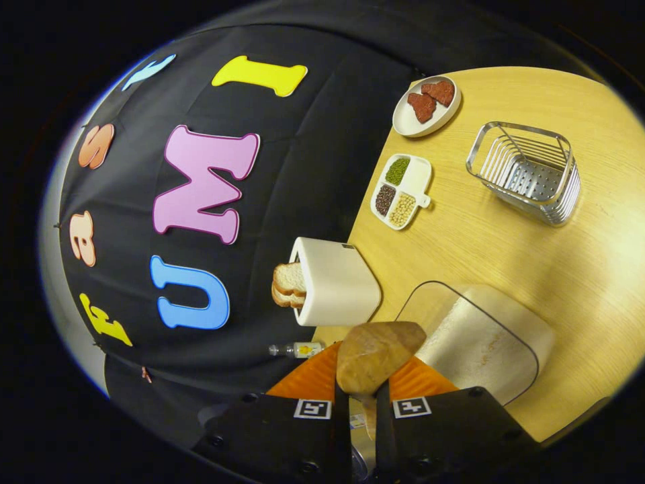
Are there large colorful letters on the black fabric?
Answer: Yes, several large colorful letters are on the black fabric.
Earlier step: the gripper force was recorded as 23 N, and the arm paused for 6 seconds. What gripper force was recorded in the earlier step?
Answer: 23 N
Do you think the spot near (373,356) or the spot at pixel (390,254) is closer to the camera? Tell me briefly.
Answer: The spot near (373,356), I think.
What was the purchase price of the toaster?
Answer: Cannot be determined from the photo.
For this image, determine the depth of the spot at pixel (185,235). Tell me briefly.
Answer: Roughly 62.7 centimetres from the viewpoint.
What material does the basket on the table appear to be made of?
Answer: Metal, apparently.
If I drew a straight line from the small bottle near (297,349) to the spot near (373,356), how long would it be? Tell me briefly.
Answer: Roughly 66.7 centimetres.
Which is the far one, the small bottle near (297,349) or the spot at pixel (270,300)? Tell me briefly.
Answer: Probably the spot at pixel (270,300).
